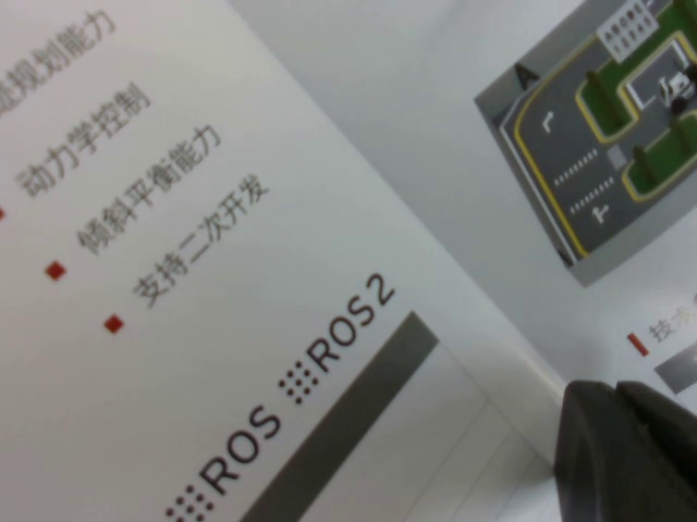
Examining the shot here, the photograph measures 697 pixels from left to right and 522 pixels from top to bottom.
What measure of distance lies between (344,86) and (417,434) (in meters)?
0.060

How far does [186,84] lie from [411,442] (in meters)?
0.067

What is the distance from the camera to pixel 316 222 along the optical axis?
10.6 cm

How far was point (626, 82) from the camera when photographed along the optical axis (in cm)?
13.0

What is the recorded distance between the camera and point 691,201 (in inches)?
5.52

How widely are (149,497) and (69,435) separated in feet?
0.046

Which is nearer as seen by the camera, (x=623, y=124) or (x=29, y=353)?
(x=29, y=353)

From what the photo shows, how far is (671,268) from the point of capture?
0.461ft

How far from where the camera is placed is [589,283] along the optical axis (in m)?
0.131

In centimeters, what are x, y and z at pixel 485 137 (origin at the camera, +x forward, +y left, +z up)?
(12.4, -2.6, 2.5)

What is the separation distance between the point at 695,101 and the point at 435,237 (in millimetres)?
63

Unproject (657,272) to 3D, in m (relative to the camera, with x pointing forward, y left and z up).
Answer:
(0.139, -0.066, -0.001)

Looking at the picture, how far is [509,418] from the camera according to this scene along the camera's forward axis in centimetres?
11.8

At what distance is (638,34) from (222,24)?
0.081 metres

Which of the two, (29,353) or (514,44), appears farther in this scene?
(514,44)

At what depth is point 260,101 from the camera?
0.104 meters

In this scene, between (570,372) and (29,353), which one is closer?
(29,353)

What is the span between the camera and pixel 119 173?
93mm

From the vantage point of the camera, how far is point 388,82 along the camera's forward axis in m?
0.115

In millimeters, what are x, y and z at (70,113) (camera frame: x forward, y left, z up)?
(91, 38, 21)
